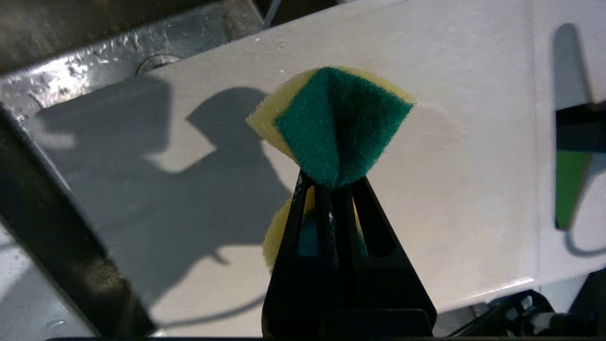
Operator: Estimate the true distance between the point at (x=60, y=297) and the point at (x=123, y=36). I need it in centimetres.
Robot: 44.4 cm
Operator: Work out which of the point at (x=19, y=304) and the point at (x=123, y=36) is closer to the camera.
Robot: the point at (x=19, y=304)
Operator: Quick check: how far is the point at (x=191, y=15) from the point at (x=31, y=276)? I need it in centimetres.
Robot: 50.5 cm
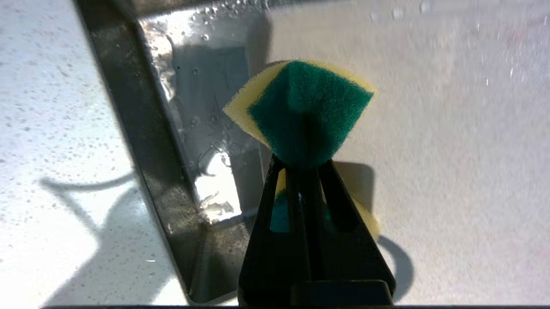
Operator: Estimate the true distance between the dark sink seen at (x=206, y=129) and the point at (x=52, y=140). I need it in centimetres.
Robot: 24.6 cm
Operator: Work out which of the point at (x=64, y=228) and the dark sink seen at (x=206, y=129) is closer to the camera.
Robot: the point at (x=64, y=228)
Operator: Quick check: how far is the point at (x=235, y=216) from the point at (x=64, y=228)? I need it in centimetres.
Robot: 27.7 cm
